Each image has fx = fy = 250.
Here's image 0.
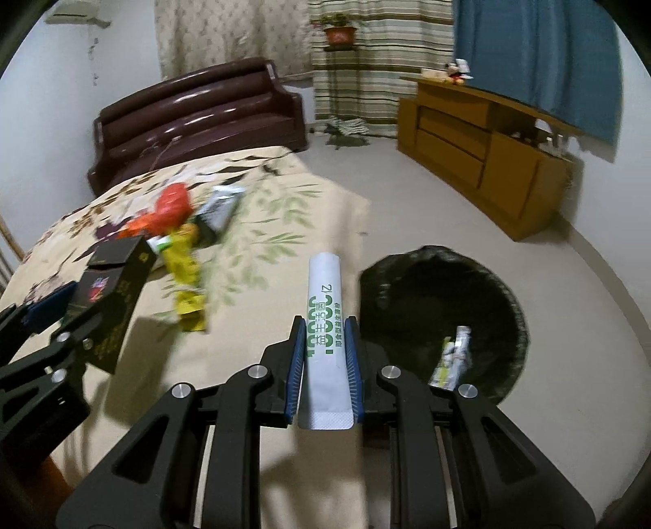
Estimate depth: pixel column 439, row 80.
123.6 centimeters

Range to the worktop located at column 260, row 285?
18.2 centimeters

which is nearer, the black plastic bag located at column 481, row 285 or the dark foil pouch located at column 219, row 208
the dark foil pouch

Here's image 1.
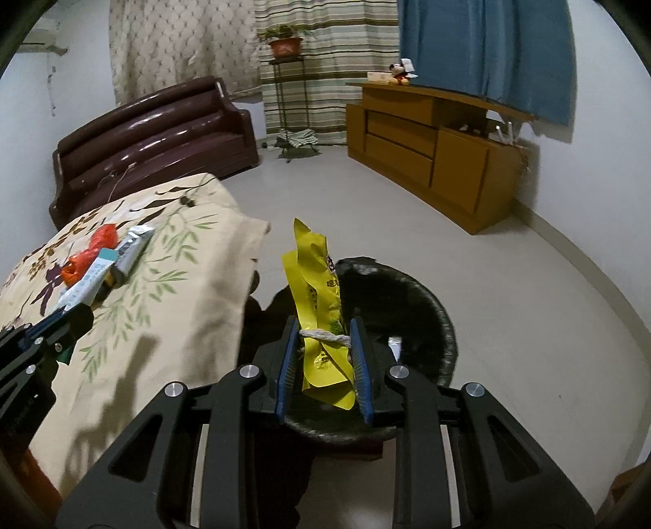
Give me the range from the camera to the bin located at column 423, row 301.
30.2 centimeters

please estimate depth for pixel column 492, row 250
107.0 centimeters

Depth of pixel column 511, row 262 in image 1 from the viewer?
99.3 centimeters

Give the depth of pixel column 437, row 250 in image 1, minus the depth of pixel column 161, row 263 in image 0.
89.3 centimeters

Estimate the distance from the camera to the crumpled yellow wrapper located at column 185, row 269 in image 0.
17.5 centimeters

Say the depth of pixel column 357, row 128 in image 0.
198.6 centimeters

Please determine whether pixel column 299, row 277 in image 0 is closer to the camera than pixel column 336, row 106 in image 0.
yes

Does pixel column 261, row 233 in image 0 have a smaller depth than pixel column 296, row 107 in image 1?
yes

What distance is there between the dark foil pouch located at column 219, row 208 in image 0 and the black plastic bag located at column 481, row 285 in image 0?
35.0 centimeters

